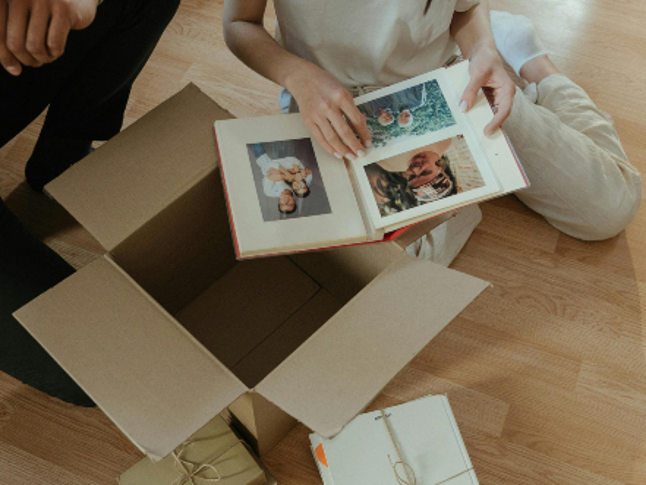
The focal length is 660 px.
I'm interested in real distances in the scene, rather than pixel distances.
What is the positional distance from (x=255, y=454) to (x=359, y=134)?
517 millimetres

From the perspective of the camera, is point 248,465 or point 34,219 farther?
point 34,219

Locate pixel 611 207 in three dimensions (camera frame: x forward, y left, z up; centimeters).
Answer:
(118, -50, 6)

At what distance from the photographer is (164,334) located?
67cm

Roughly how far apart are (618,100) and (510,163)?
81 cm

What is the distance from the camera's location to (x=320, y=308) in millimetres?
1041

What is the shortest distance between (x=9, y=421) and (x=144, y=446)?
0.59m

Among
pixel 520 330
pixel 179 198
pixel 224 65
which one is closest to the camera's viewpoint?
pixel 179 198

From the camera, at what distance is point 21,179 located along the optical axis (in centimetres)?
127

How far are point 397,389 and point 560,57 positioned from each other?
0.87 m

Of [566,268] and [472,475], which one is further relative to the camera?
[566,268]

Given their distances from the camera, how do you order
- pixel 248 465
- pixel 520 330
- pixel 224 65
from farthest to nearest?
1. pixel 224 65
2. pixel 520 330
3. pixel 248 465

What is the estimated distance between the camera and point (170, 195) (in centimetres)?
77

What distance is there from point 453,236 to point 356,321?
0.55 meters

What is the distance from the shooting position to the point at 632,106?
1.45 metres

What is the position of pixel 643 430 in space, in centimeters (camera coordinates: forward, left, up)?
(110, -52, -31)

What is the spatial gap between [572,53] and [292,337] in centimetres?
97

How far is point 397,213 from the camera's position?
0.78 metres

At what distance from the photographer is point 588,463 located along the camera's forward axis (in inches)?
42.2

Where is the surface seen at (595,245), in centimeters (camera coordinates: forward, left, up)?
(126, -51, -1)

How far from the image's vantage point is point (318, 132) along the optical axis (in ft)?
2.74

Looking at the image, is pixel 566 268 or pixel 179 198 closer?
pixel 179 198

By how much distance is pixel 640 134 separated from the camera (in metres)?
1.41
